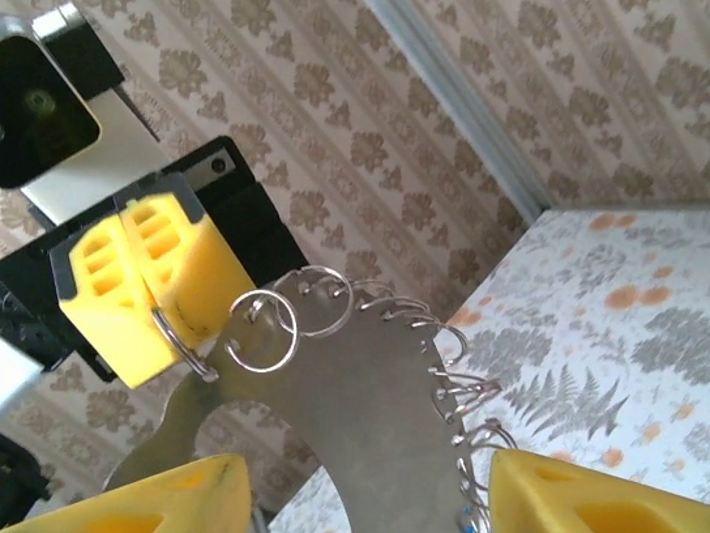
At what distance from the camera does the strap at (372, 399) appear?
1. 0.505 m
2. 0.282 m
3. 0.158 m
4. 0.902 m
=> 3. 0.158 m
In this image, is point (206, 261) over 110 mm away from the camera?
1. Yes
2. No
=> 1. Yes
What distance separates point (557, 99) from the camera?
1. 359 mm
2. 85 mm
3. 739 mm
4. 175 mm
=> 3. 739 mm
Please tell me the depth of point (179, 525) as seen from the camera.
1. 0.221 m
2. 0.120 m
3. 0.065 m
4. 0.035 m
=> 3. 0.065 m
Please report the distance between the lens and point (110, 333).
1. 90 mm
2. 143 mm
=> 2. 143 mm
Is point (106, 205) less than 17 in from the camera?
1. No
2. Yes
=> 2. Yes
